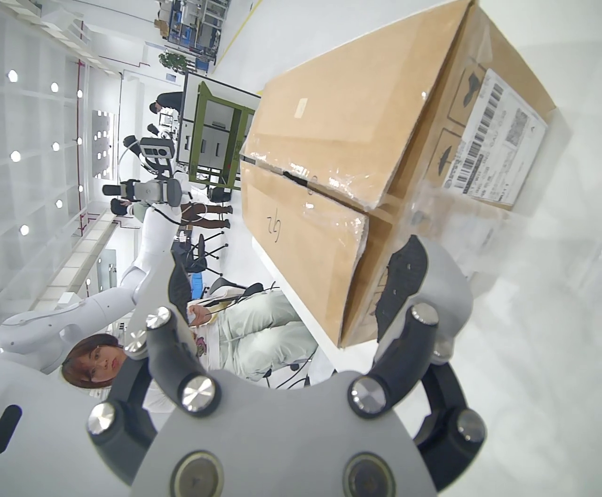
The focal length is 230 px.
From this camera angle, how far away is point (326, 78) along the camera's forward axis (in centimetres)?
21.3

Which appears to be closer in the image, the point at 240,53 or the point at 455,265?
the point at 455,265

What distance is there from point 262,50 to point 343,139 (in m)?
3.031

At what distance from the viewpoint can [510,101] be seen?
0.472 feet

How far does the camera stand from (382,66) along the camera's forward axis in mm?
155

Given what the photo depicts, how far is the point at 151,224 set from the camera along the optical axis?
0.569 m

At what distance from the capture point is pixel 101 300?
0.564 m

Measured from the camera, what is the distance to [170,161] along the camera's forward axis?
1.857ft

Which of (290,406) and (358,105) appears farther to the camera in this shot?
(358,105)

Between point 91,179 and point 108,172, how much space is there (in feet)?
1.345

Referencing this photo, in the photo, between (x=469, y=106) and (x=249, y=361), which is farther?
(x=249, y=361)

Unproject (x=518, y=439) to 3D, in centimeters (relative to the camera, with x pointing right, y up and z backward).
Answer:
(21.6, -18.8, -18.3)

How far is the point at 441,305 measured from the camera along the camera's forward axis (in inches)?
2.98

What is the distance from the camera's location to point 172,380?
0.199 feet

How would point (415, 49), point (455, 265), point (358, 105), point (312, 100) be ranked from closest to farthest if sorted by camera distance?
1. point (455, 265)
2. point (415, 49)
3. point (358, 105)
4. point (312, 100)

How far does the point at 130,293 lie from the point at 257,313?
508 millimetres

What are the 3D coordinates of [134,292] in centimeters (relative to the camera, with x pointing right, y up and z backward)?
(-44.1, -14.2, -61.4)

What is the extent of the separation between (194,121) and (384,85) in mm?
1838

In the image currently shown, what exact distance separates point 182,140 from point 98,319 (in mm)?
1646

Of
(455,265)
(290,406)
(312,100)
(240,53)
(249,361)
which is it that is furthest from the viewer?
(240,53)

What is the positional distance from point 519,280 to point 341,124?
0.721ft

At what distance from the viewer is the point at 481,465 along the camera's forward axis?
0.208 m

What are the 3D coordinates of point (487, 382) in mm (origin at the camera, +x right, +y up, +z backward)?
(202, -146, -215)
